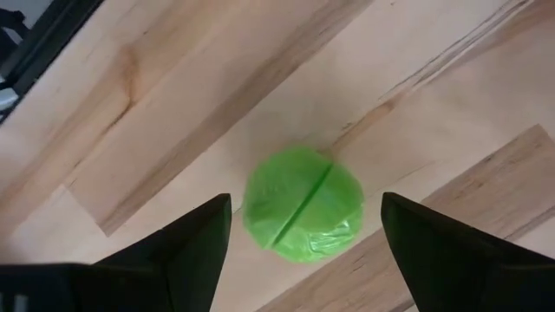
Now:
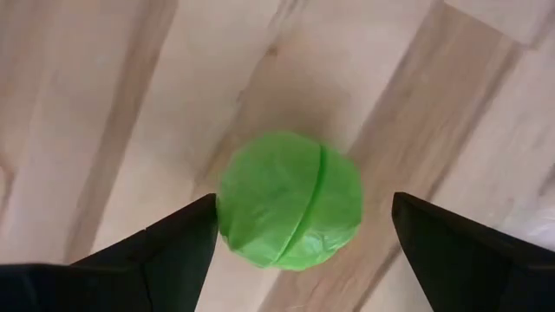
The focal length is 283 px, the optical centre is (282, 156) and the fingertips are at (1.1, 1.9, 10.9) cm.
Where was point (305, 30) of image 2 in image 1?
[422, 102]
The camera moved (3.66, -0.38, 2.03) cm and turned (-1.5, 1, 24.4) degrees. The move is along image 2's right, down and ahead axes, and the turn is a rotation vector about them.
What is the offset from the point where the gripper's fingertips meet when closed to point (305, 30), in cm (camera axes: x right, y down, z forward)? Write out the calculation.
Same point in image 1: (422, 102)
Lens distortion: small
Corrected for the turn = (422, 102) rotated by (1.5, -1, -24.4) degrees = (381, 43)
Disparity in x = 381 - 305 = 76 px
Pixels from centre = 381 - 282 = 99 px
Depth = (focal length * move right - pixels from centre * move ahead) / disparity = (283 * 3.66 - 99 * 2.03) / 76 = (1035.78 - 200.97) / 76 = 834.81 / 76 = 11.0 cm
Right of the camera = (x - centre x) * depth / focal length = (305 - 282) * 11.0 / 283 = 0.9 cm
Down from the camera = (y - centre y) * depth / focal length = (30 - 156) * 11.0 / 283 = -4.9 cm
From the fingertips = (right, down, depth) - fingertips = (0.9, -4.9, 11.0) - (1.1, 1.9, 10.9) = (-0.2, -6.8, 0.1) cm
Would closing now pinch that exact spot? no
